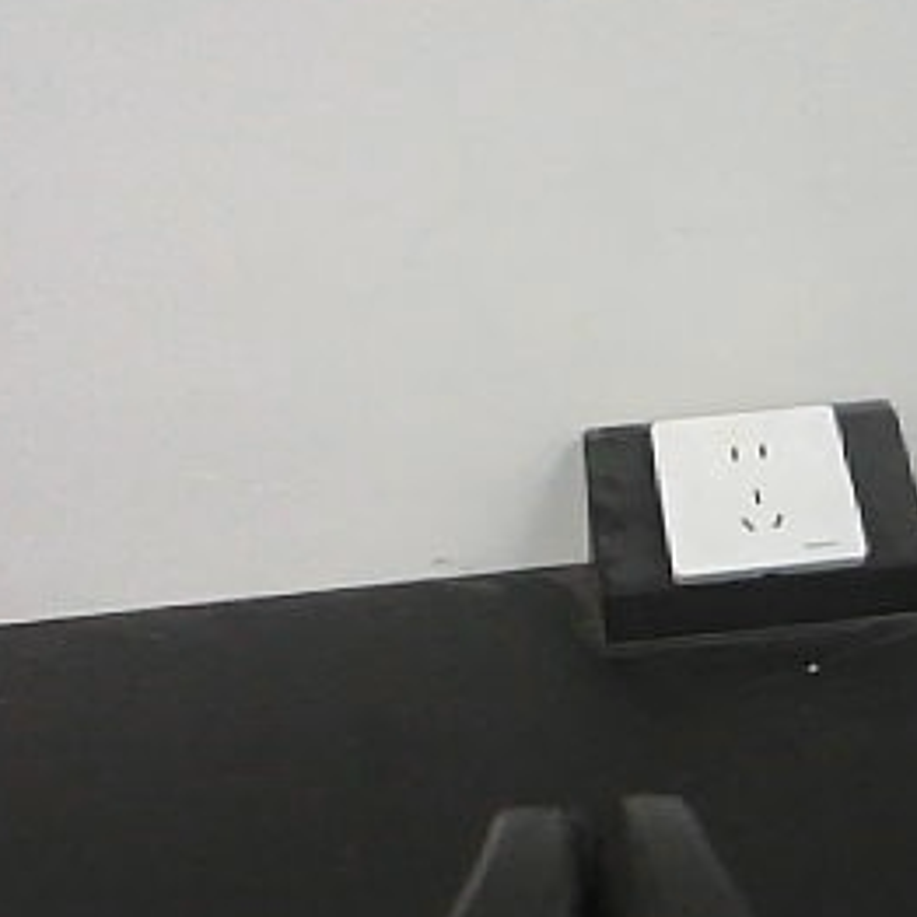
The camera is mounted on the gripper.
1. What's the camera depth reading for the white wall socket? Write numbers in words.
Seventy-six centimetres
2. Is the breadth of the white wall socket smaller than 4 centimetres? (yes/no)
No
